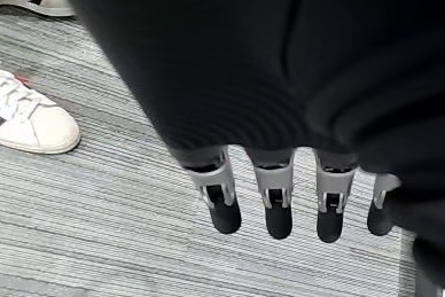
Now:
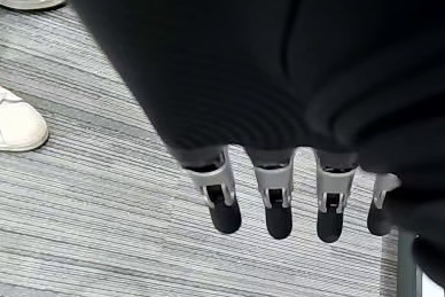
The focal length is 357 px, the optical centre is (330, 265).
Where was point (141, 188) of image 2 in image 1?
[167, 190]
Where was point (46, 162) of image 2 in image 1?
[78, 164]
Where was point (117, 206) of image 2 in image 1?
[145, 207]
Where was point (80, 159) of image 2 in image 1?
[110, 162]
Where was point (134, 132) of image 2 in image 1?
hidden
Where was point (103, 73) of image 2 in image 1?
hidden
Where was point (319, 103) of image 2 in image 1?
on the gripper
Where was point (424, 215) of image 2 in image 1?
on the gripper
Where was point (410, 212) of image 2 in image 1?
on the gripper
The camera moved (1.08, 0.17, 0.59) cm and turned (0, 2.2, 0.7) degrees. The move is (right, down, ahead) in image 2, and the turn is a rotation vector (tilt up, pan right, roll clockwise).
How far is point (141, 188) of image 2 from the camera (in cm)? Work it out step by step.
Match in image 1: (167, 190)
Lens distortion: small
Corrected for the turn = (167, 190) rotated by (0, -2.2, -0.7) degrees = (149, 191)
Disparity in x = 149 - 141 = 8 px, too small to triangulate
Depth ≈ 59.8 cm
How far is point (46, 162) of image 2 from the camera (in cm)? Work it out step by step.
Match in image 1: (78, 164)
Lens distortion: small
Corrected for the turn = (78, 164) rotated by (0, -2.2, -0.7) degrees = (56, 164)
Disparity in x = 56 - 46 = 10 px
Pixels from centre = 56 - 330 = -274 px
Depth = (focal length * move right - pixels from centre * move ahead) / disparity = (357 * 1.08 - (-274) * 0.59) / 10 = (385.56 - (-161.66)) / 10 = 547.22 / 10 = 54.7 cm
